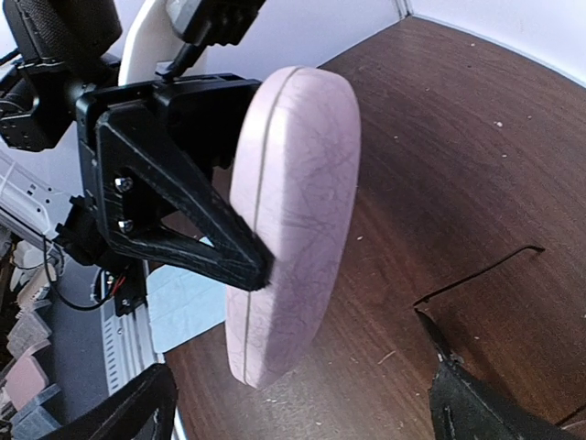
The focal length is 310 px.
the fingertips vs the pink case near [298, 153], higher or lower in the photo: Lower
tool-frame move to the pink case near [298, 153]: Left by 2 millimeters / up by 68 millimeters / forward by 29 millimeters
